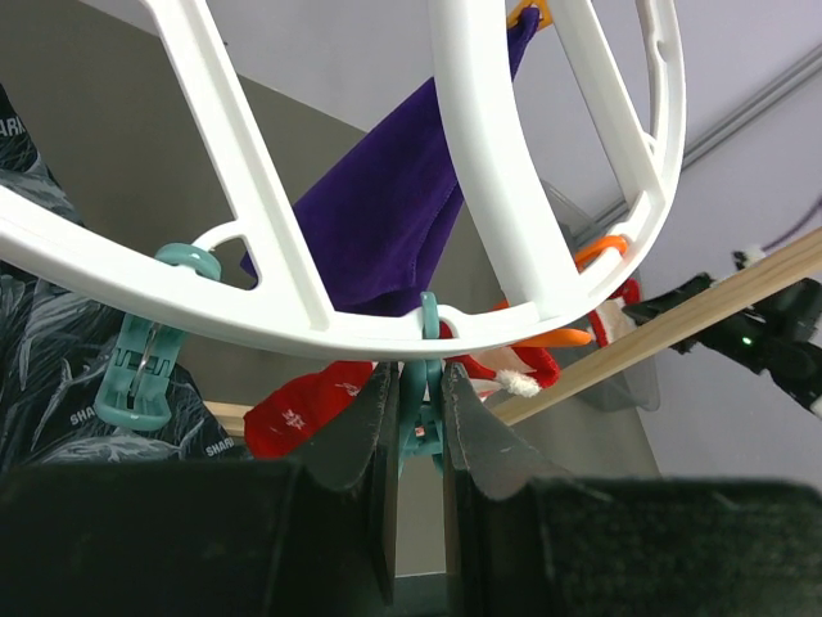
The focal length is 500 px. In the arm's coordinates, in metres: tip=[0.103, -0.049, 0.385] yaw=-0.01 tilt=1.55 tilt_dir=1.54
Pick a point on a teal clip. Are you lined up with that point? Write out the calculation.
Teal clip: at (421, 387)
Spot straight below the gripper: (420, 373)
Gap right in the image: about -0.005 m
Gap up in the image: about -0.011 m
Image right, in the arm's axes = (cos(yaw), sin(yaw)) = (cos(-0.01), sin(-0.01)) = (1.000, -0.010)
Image up, in the arm's axes = (-sin(yaw), cos(yaw)) = (0.010, 1.000)
Move = gap right * image right + gap up * image up = -0.005 * (1.000, -0.010) + (-0.011) * (0.010, 1.000) = (-0.005, -0.011) m
New position = tip + move = (0.103, -0.049) + (-0.005, -0.011) = (0.098, -0.060) m
Distance to move = sqrt((-0.005)^2 + (-0.011)^2) = 0.012 m
Lined up (within 0.02 m)? 0.012 < 0.02, so yes
